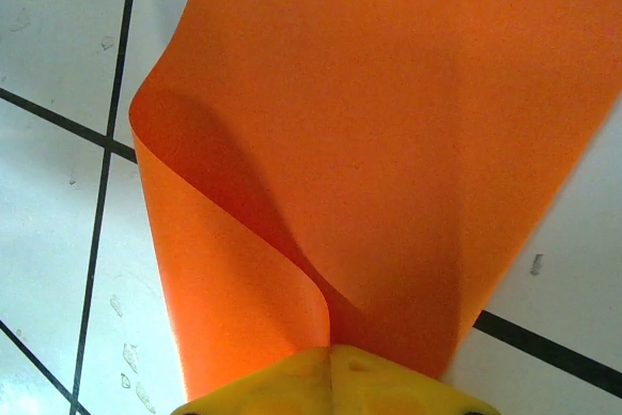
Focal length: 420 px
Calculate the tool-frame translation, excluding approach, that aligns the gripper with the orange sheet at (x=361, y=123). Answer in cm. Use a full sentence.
The in-plane displacement from the gripper axis to the orange sheet at (x=361, y=123) amounts to 1 cm to the right and 5 cm up.
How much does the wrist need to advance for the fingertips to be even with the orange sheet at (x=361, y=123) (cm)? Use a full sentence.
Projected onto the approach axis, the distance from the fingertips to the orange sheet at (x=361, y=123) comes to 2 cm.
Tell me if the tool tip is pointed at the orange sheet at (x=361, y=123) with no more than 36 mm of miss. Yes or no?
no
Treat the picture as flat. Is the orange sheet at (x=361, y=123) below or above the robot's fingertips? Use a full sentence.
In the picture, the orange sheet at (x=361, y=123) is above the robot's fingertips.
